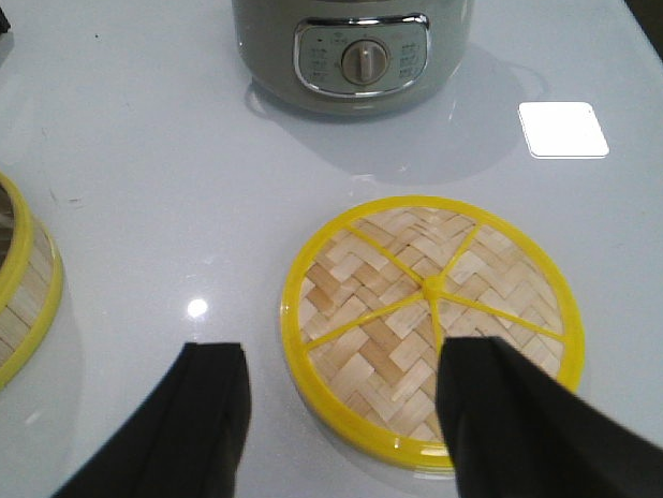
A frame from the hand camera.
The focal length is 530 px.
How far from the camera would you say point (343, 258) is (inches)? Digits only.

16.2

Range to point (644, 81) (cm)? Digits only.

58.1

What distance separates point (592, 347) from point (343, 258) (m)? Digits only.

0.195

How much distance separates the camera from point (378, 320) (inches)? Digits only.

14.6

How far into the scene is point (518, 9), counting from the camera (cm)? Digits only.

66.6

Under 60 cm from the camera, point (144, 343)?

yes

